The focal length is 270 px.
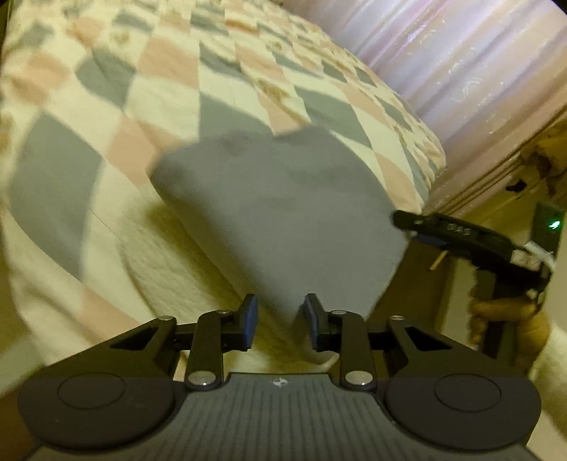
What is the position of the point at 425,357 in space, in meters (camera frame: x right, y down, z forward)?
(0.041, 0.033, 0.062)

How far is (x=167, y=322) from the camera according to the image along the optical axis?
0.09m

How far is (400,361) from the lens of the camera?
72 mm

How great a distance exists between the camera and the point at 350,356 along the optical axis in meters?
0.07

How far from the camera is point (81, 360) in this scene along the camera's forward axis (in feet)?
0.18

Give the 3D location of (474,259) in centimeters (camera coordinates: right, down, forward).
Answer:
(18.8, 1.9, 20.8)

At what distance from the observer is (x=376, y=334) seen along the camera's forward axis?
92 millimetres

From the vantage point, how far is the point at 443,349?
0.07 metres

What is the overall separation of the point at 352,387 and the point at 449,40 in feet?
4.33

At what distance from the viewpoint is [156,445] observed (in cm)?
3.5

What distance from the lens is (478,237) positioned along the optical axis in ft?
0.66

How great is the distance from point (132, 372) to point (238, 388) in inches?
1.12

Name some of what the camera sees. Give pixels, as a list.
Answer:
- folded grey garment [283,205]

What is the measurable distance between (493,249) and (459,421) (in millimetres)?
216

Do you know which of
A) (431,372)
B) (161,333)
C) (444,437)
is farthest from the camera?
(161,333)

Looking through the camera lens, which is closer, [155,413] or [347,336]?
[155,413]

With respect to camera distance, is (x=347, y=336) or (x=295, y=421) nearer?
(x=295, y=421)

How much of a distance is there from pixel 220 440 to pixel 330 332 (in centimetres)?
6.9
